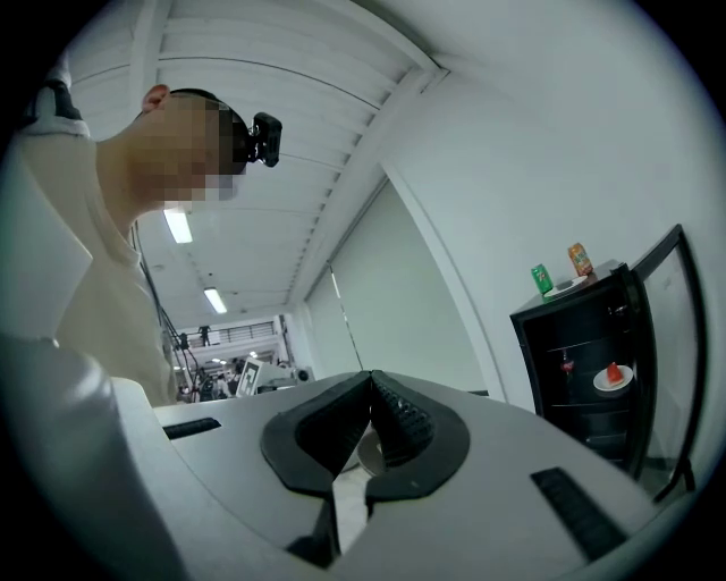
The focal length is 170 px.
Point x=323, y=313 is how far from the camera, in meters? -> 2.97 m
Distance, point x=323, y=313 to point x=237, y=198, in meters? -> 2.17 m
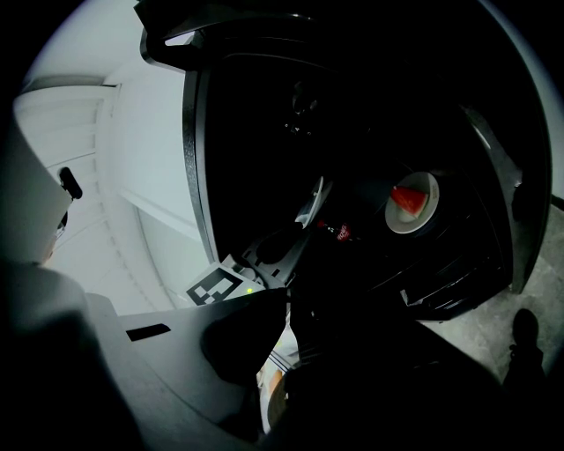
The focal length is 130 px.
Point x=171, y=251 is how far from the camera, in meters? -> 1.13 m
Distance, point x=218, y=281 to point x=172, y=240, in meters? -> 1.38 m
